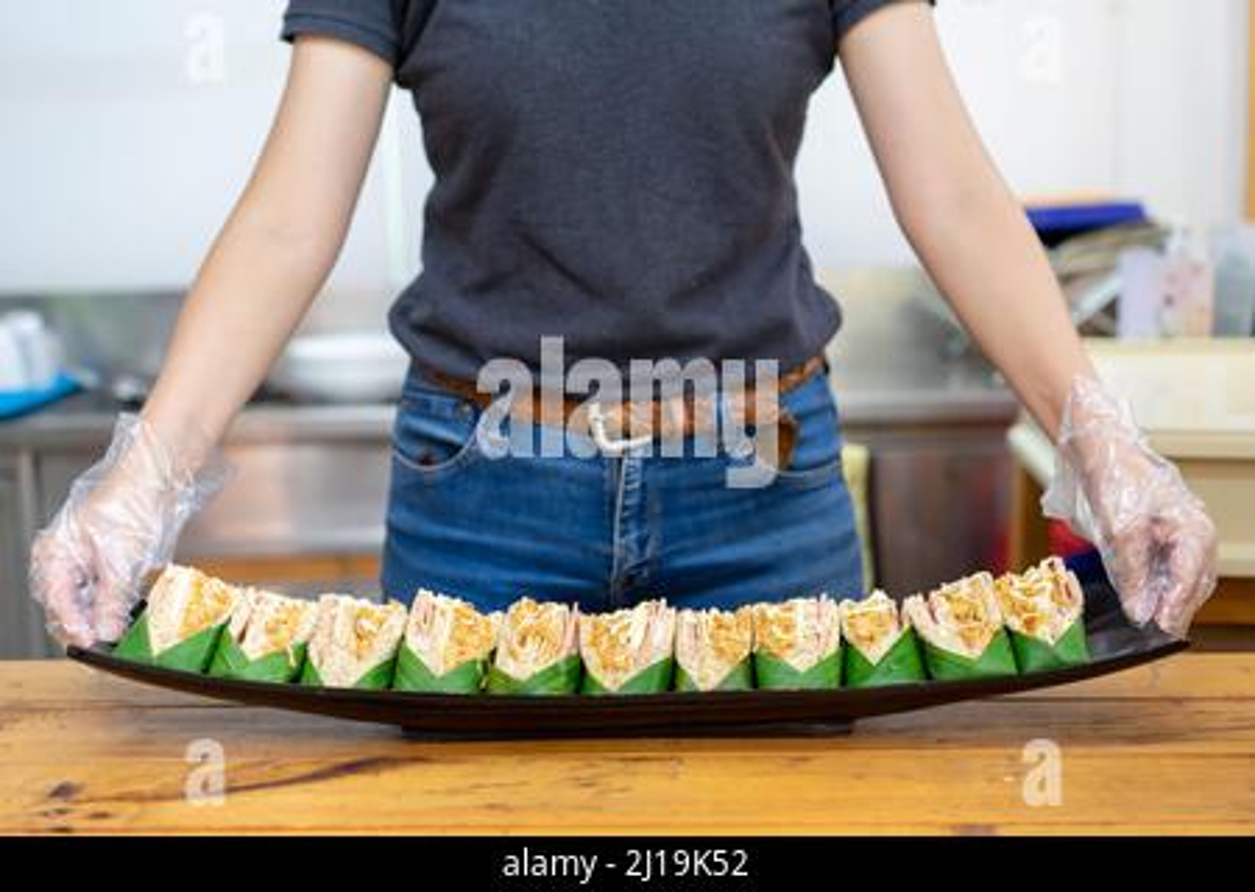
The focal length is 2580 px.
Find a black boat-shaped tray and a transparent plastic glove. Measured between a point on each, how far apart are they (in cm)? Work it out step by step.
Black boat-shaped tray: at (656, 709), depth: about 166.0 cm
Transparent plastic glove: at (1133, 511), depth: about 173.7 cm
Gap across the image: about 34.6 cm
Depth gap = 173.7 - 166.0 = 7.7 cm
Total distance = sqrt(gap across the image^2 + depth gap^2) = sqrt(34.6^2 + 7.7^2) = 35.4 cm
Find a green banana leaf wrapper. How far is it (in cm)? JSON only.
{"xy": [168, 656], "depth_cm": 167.7}
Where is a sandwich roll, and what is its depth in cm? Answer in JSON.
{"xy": [179, 620], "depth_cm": 168.7}
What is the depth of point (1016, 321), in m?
1.857
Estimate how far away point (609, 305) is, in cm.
187.8
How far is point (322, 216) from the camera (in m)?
1.902
